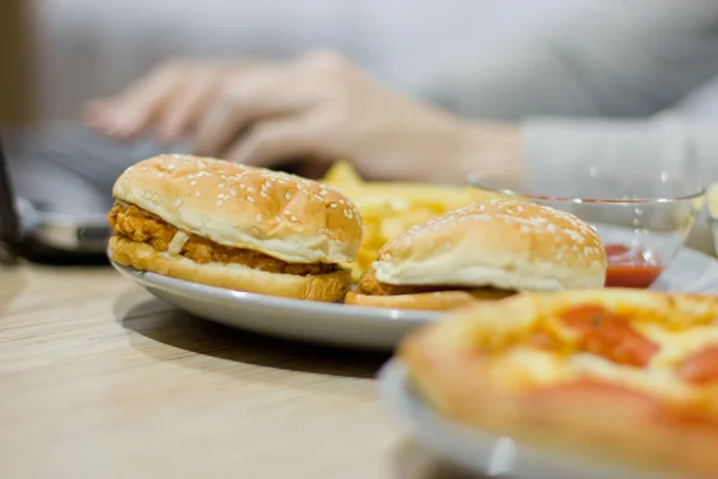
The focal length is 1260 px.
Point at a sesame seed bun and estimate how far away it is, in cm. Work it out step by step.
Pixel: (244, 207)
Edges: (120, 176), (359, 236)
Apparent size = sqrt((359 - 120)^2 + (236 - 176)^2) = 246 px
True size ≈ 10.3 cm
Depth = focal length * true size / apparent size = 1260 * 10.3 / 246 = 52.8 cm
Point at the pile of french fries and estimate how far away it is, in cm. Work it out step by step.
Pixel: (394, 207)
Edges: (323, 182), (496, 196)
Apparent size = sqrt((496 - 323)^2 + (196 - 182)^2) = 174 px
True size ≈ 8.7 cm
Depth = focal length * true size / apparent size = 1260 * 8.7 / 174 = 63.0 cm
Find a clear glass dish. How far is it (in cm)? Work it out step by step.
Pixel: (618, 214)
Edges: (474, 174), (687, 234)
Apparent size = sqrt((687 - 474)^2 + (234 - 174)^2) = 221 px
True size ≈ 10.6 cm
Depth = focal length * true size / apparent size = 1260 * 10.6 / 221 = 60.4 cm
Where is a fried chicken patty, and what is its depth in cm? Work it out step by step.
Pixel: (196, 244)
Edges: (108, 218), (333, 271)
Apparent size = sqrt((333 - 108)^2 + (271 - 218)^2) = 231 px
True size ≈ 9.8 cm
Depth = focal length * true size / apparent size = 1260 * 9.8 / 231 = 53.5 cm
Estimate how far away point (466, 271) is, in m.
0.483
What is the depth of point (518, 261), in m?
0.481
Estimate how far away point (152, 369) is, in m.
0.492
